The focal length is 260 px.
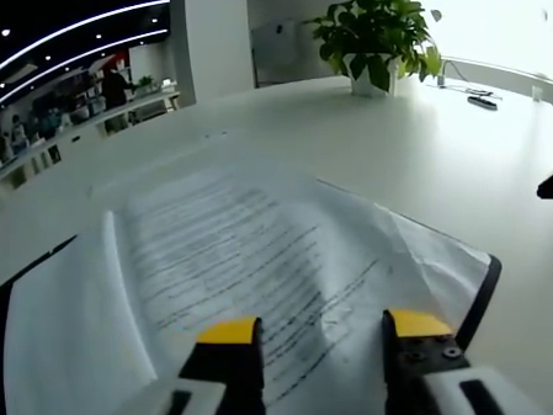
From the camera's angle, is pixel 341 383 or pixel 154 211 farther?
pixel 154 211

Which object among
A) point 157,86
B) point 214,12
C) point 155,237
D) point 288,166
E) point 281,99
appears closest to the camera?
point 155,237

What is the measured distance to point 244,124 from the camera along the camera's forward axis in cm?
50.9

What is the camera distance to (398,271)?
0.130m

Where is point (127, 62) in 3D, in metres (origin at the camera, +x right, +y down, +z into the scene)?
(-3.849, -3.443, 4.888)

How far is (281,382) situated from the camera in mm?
94

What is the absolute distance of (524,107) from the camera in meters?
0.586

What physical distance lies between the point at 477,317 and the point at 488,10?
2.331 meters

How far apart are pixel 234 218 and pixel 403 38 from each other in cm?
57.8

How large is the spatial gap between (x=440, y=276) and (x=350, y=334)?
0.194 ft

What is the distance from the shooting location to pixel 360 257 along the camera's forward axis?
0.147 meters

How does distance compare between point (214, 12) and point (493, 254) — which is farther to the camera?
point (214, 12)

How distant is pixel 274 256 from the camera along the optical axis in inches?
6.47

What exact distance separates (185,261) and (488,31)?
235.3cm

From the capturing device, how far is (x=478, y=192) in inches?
7.95

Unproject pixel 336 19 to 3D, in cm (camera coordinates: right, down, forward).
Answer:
(14.2, -51.3, 55.6)

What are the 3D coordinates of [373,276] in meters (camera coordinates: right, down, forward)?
(0.053, 0.039, 0.133)

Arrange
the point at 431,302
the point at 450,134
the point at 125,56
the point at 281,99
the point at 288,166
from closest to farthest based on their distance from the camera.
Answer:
the point at 431,302 → the point at 288,166 → the point at 450,134 → the point at 281,99 → the point at 125,56

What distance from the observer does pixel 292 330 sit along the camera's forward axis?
0.383 ft

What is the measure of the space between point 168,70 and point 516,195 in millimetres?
7179

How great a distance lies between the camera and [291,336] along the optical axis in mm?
114

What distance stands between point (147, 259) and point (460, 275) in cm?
20.9

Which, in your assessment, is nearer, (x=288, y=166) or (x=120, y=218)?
(x=120, y=218)
